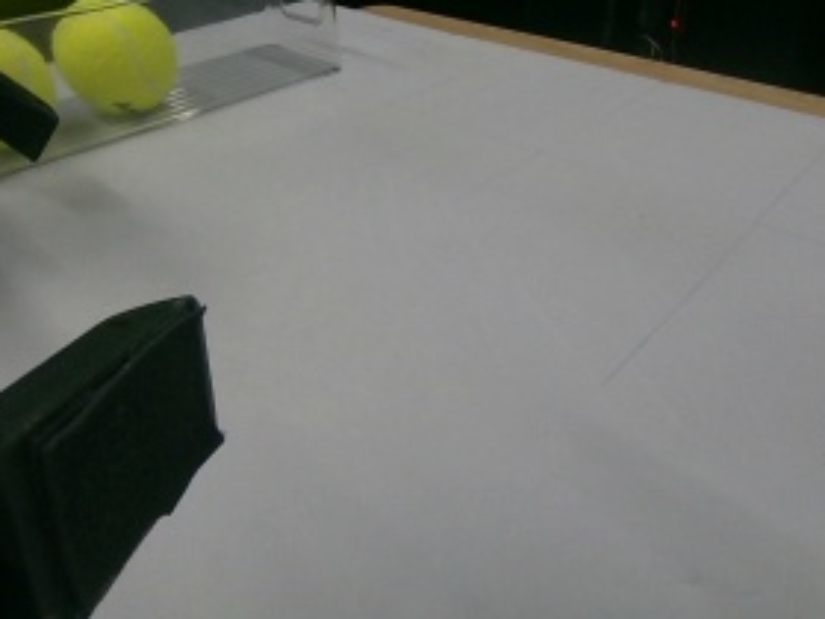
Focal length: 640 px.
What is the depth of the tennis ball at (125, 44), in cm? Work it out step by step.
Physical size ≈ 6.0 cm
Edges: (78, 92), (155, 15)
Size in the image = √((155 − 78)² + (92 − 15)²) = 109 px
Depth = focal length × physical size / size in the image = 640 × 6.0 / 109 = 35.2 cm
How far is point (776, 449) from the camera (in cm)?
18.9
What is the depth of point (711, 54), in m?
1.652
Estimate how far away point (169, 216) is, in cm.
30.0
